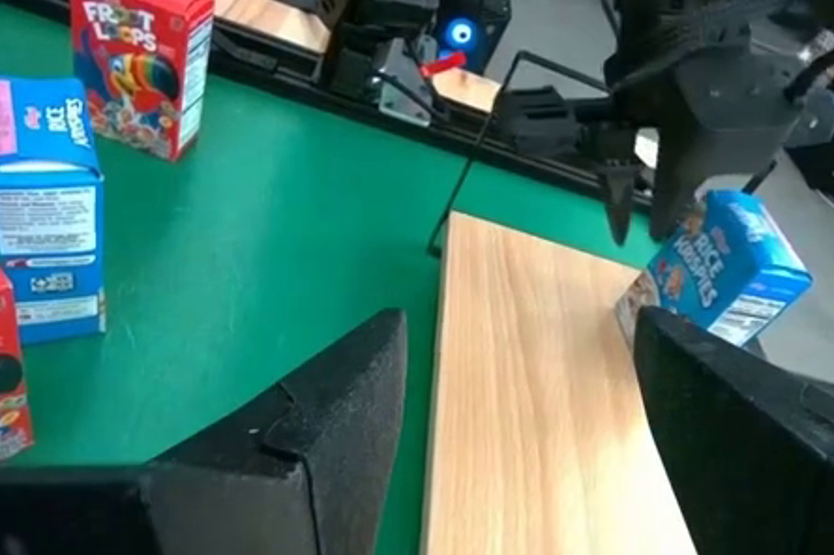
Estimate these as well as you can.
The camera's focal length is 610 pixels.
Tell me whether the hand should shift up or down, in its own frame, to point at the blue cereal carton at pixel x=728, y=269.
down
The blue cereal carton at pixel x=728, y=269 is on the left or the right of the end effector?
right
